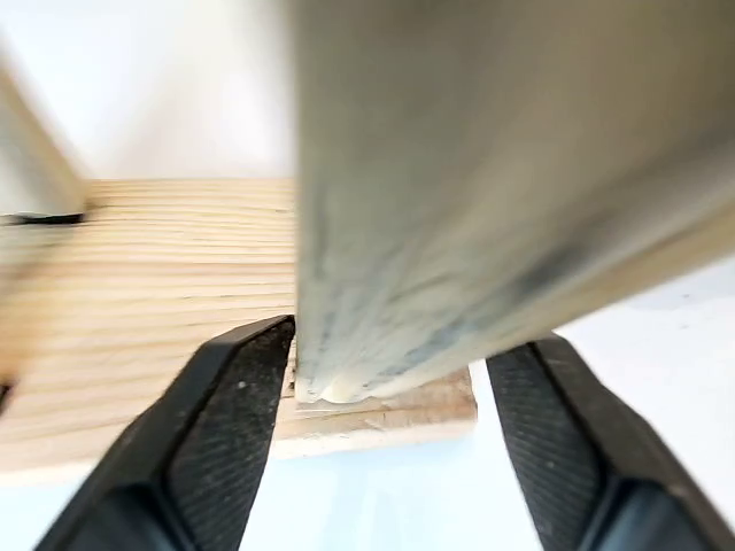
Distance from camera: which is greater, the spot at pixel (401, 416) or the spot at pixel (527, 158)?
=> The spot at pixel (401, 416) is the more distant one.
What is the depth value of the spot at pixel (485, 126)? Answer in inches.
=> The spot at pixel (485, 126) sits about 2.5in away.
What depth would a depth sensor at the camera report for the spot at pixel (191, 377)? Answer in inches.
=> I'd estimate 2.5in.
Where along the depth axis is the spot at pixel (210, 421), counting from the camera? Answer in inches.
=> Close to 2.4in.
